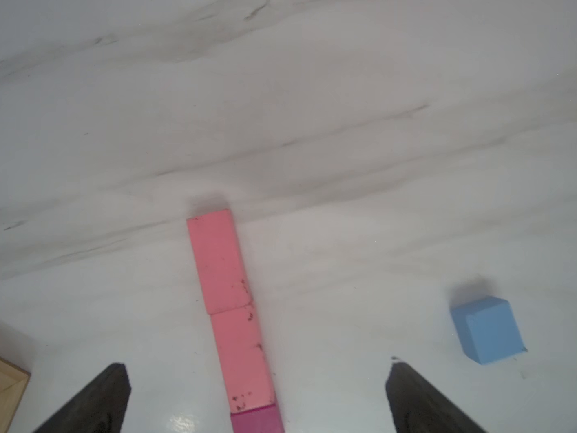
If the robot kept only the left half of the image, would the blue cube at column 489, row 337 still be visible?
no

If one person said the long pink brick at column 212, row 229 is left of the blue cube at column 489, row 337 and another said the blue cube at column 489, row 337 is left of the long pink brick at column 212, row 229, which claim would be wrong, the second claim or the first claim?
the second claim

